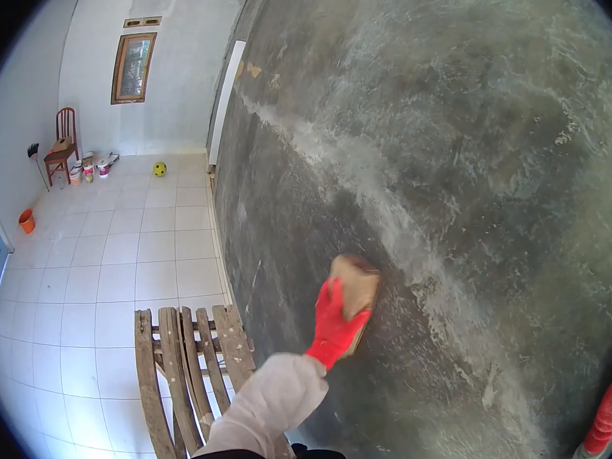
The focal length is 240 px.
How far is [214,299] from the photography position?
5.919 ft

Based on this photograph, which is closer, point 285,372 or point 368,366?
point 285,372

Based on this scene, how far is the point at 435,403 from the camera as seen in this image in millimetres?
281

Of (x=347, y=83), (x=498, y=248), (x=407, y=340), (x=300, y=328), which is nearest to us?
(x=498, y=248)

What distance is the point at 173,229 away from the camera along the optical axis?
2.178 meters

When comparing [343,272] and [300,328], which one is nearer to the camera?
[343,272]

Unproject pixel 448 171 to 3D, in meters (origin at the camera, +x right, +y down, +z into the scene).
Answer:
(0.201, -0.084, 0.281)

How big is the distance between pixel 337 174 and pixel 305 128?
212 mm

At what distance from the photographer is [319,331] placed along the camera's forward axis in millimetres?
445

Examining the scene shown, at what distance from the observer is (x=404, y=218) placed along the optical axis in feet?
1.184

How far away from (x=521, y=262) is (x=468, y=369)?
18.1 cm

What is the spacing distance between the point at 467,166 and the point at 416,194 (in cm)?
9.8

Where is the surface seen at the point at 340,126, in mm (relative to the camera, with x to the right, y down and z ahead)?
(76, -234, 494)

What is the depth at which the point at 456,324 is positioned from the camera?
273 millimetres

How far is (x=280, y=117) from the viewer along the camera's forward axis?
783mm

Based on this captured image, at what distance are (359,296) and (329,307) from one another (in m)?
0.072

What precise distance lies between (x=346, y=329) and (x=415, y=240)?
0.210 metres

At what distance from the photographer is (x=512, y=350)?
0.184 m

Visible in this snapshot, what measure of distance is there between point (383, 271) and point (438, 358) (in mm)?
187

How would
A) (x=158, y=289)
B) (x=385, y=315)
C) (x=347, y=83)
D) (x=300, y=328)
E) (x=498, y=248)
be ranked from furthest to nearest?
(x=158, y=289), (x=300, y=328), (x=347, y=83), (x=385, y=315), (x=498, y=248)

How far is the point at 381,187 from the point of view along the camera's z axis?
0.399m

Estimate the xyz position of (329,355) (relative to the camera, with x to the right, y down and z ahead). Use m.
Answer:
(0.041, 0.237, 0.396)
